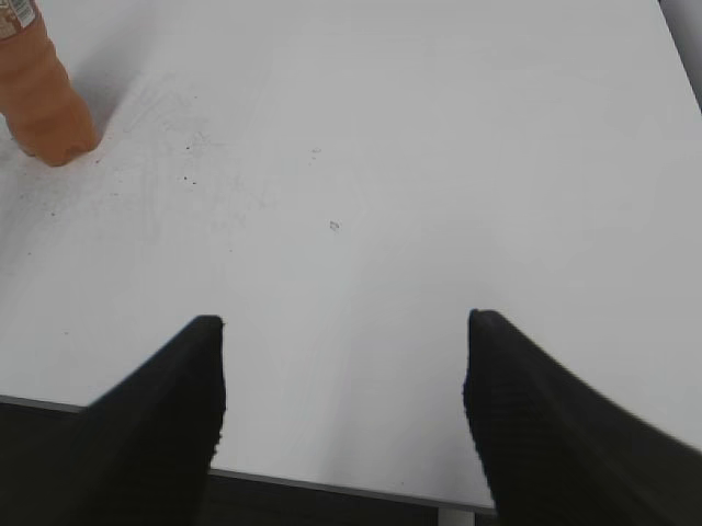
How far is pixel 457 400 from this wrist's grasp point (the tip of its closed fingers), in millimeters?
236

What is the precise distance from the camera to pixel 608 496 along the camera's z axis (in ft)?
0.200

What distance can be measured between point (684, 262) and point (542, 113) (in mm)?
179

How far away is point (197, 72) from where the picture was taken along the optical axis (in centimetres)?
52.8

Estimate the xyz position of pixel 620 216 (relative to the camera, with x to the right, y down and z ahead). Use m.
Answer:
(0.209, -0.021, 0.426)

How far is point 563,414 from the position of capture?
79mm

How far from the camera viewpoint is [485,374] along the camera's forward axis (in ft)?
0.348

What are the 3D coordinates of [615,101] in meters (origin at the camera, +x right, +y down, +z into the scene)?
(0.245, -0.133, 0.508)

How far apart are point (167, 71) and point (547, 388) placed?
527 millimetres

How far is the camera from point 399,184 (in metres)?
0.442

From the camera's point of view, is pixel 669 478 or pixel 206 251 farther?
pixel 206 251

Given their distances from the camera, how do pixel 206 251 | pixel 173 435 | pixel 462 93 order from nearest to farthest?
pixel 173 435 < pixel 206 251 < pixel 462 93

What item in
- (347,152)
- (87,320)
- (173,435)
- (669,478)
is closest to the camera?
(669,478)

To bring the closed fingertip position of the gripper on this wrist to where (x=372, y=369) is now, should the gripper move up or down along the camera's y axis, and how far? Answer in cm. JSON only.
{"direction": "down", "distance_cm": 5.6}

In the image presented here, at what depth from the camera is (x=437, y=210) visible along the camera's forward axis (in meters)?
0.426

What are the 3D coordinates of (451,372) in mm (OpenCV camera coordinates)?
(63, 83, 346)

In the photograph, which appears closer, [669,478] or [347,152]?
[669,478]

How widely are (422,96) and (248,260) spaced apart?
0.236 m

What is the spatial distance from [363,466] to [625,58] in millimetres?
477

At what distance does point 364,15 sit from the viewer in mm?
588

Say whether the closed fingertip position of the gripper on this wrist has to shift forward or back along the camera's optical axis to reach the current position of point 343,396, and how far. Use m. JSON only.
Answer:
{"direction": "forward", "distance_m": 0.215}

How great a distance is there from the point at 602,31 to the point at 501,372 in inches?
23.23

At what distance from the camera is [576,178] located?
0.449m

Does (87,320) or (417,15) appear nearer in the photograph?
(87,320)

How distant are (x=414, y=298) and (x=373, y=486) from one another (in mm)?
126

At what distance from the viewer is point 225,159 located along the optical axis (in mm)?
457

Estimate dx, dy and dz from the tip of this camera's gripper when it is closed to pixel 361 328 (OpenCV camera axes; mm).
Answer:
(6, 32, 242)
